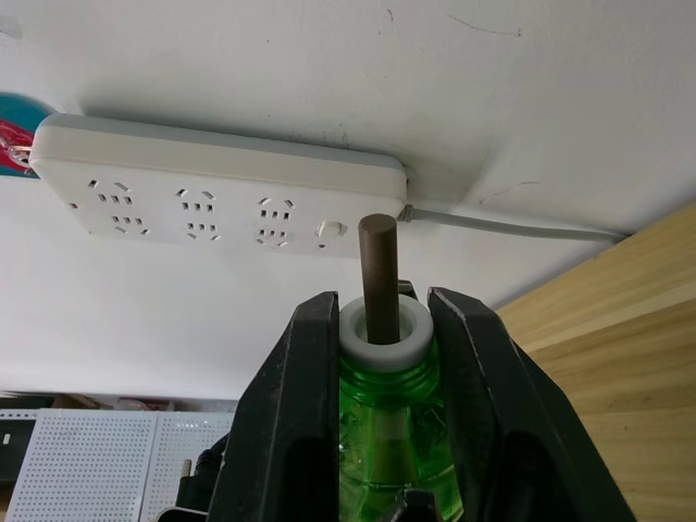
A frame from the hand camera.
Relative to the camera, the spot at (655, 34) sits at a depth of 161 millimetres.
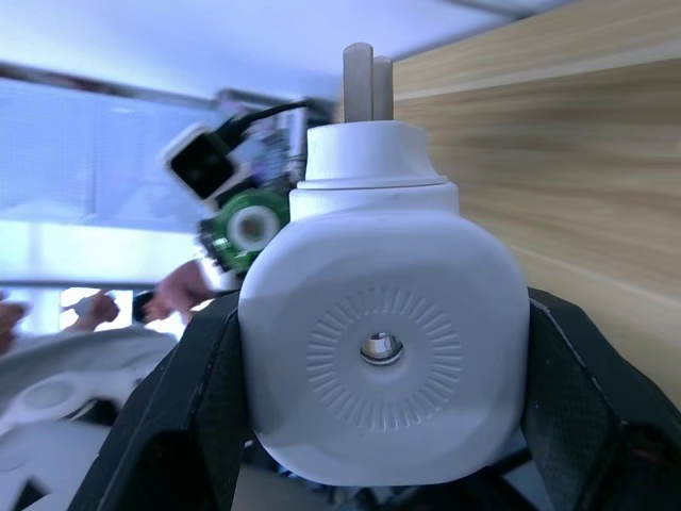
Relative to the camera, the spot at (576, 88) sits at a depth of 300 millimetres.
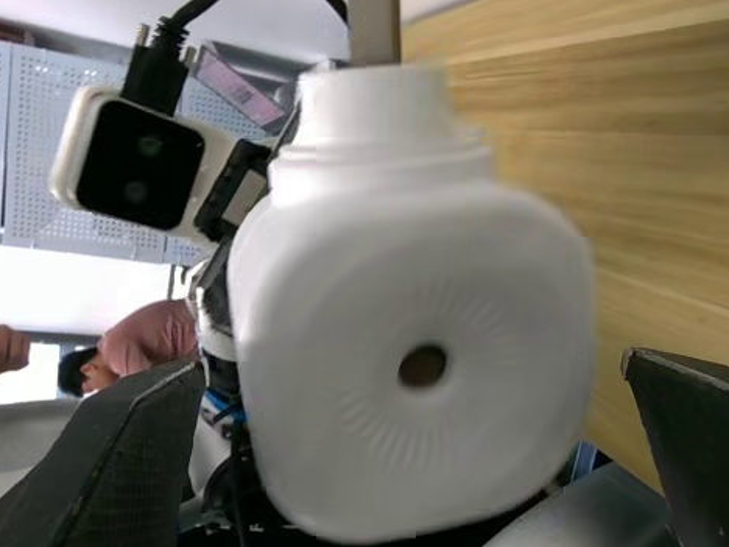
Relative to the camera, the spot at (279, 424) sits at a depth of 93 millimetres.
